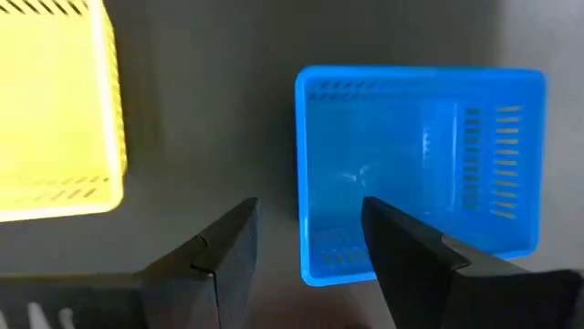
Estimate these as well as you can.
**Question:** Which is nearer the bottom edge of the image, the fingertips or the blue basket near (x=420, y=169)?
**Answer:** the fingertips

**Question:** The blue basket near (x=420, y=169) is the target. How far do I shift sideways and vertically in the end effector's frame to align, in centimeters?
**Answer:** 8.8 cm right and 2.8 cm down

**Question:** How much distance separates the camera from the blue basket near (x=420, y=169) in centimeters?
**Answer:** around 22.6 cm

